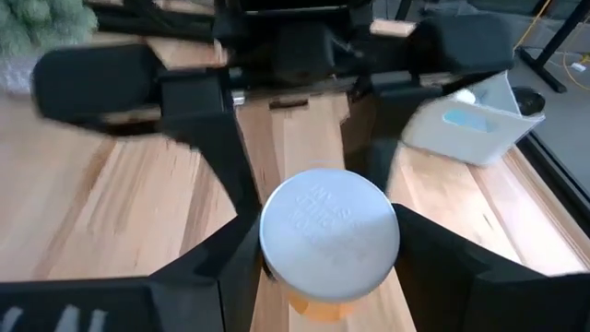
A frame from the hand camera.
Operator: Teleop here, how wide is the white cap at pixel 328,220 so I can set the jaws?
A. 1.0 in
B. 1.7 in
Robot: B
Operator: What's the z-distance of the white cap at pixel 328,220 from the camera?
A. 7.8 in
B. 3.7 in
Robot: B
